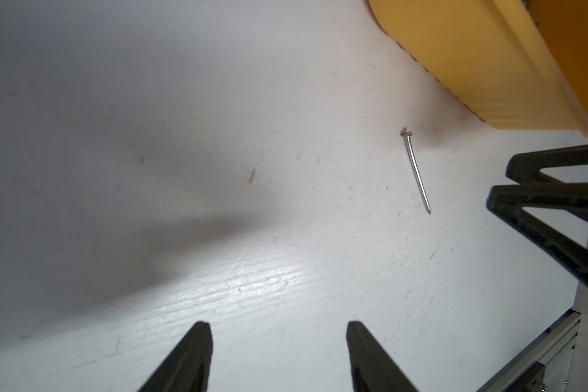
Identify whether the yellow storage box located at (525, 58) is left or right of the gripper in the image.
right
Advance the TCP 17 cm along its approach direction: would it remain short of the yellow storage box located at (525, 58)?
no
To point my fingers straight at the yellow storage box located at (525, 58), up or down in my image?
up
